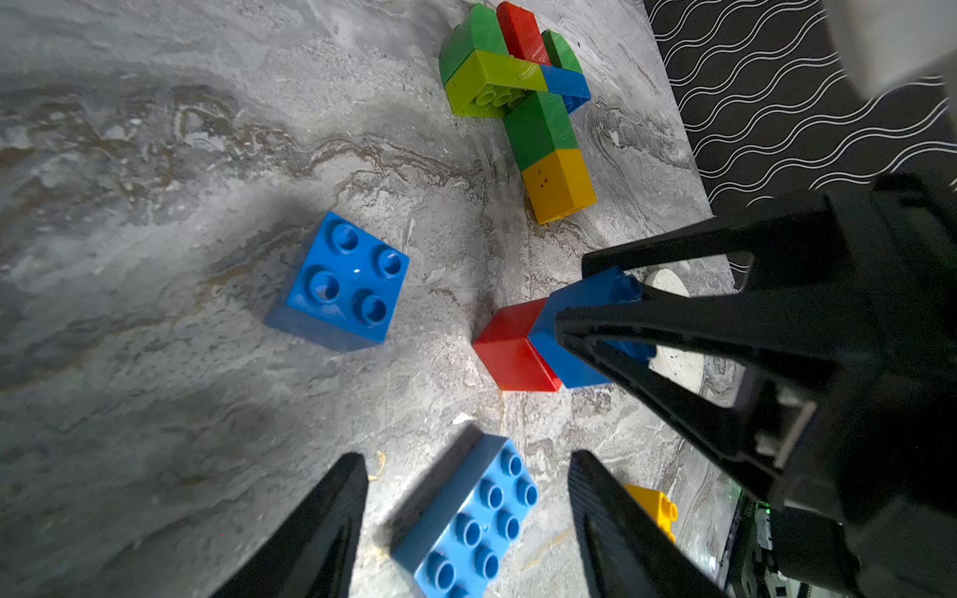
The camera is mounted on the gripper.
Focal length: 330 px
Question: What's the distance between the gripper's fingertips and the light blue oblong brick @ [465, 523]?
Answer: About 54mm straight-line.

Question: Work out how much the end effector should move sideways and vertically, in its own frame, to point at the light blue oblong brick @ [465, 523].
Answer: You'd move 2mm to the left and 51mm down.

